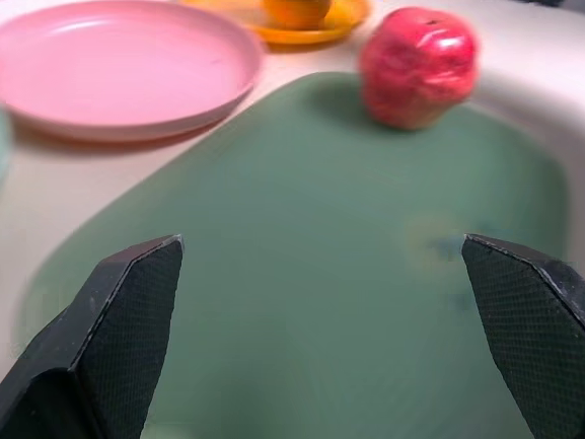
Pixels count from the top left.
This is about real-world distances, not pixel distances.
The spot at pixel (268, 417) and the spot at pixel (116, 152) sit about 179 mm from each other.
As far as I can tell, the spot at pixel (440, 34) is 243 mm from the camera.
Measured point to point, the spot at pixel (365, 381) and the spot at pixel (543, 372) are 92 mm apart.
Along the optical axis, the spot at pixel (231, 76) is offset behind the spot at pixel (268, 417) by 171 mm.
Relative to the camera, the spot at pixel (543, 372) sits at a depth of 71 mm.
